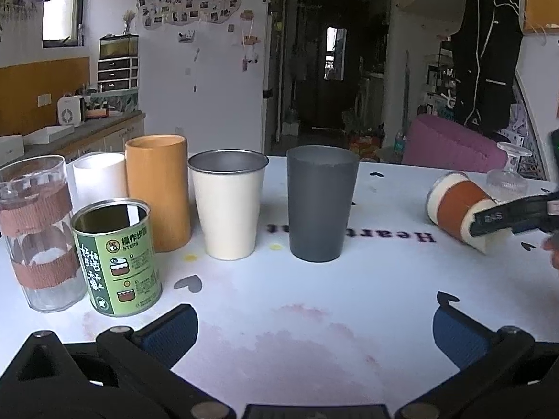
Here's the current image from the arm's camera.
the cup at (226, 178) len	121 mm
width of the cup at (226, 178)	64 mm
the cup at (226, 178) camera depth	321 mm
